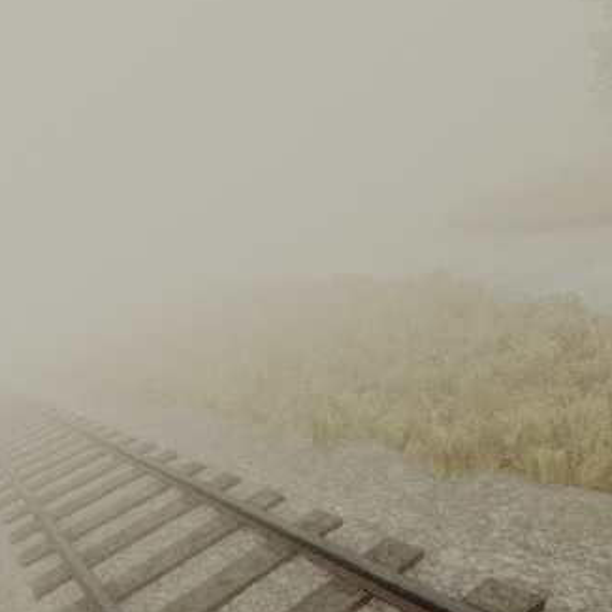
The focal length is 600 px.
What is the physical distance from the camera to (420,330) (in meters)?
12.6

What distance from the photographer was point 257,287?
31787 mm

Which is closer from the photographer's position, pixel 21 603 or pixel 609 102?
pixel 21 603

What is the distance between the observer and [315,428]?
7.65 meters

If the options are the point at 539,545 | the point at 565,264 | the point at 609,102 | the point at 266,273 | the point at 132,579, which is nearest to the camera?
the point at 539,545

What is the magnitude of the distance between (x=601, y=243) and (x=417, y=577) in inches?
586

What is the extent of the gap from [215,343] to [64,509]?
1251 cm

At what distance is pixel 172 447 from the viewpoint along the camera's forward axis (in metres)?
9.01

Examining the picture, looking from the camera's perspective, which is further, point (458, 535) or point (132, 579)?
point (132, 579)

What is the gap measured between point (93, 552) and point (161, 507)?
3.29 feet

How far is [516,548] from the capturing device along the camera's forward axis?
14.0 ft

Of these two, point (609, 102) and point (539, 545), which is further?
point (609, 102)

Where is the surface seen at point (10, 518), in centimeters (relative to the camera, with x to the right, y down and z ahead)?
(-426, 307, 797)

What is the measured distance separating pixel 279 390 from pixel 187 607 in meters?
7.26

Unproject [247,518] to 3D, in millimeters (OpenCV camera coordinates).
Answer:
(-577, 2088, 5600)

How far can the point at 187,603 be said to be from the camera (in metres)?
4.51

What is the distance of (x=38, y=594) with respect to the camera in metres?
5.46

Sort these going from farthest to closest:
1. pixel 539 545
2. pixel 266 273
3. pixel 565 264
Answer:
pixel 266 273
pixel 565 264
pixel 539 545

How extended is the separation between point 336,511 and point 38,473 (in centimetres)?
691
